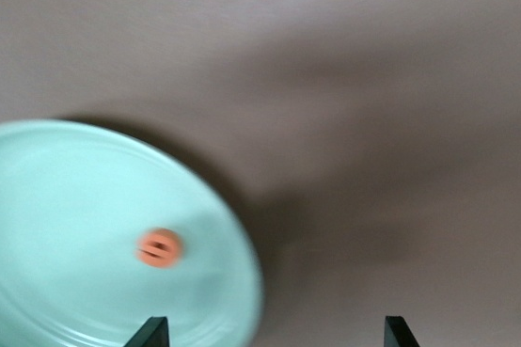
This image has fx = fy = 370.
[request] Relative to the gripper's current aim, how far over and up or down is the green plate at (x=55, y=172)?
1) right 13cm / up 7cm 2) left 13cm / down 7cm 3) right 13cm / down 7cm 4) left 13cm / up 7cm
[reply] 4
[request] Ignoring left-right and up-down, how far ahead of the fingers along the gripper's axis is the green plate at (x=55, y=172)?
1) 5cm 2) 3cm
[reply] 1
